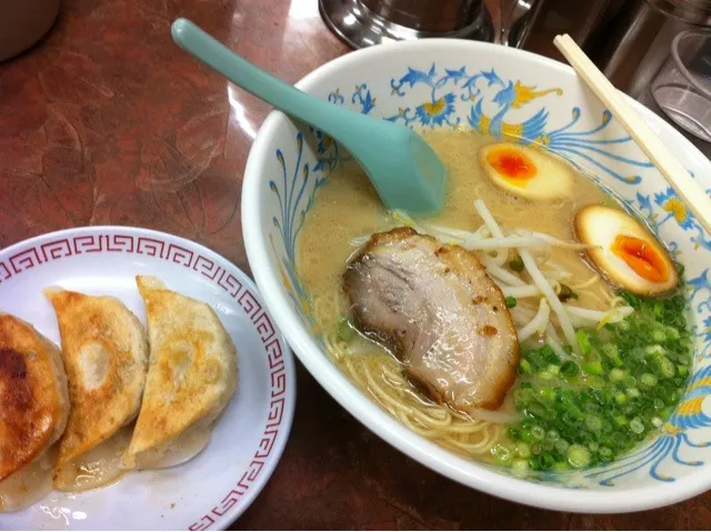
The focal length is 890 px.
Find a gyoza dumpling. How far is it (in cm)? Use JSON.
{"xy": [98, 387], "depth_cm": 35.3}
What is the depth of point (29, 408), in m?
0.335
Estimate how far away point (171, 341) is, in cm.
36.4
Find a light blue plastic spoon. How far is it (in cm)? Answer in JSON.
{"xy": [352, 130], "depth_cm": 37.4}
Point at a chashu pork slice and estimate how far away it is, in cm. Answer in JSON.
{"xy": [434, 317], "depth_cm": 36.2}
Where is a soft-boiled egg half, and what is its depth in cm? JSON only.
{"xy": [626, 250], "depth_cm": 41.6}
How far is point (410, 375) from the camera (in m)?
0.356
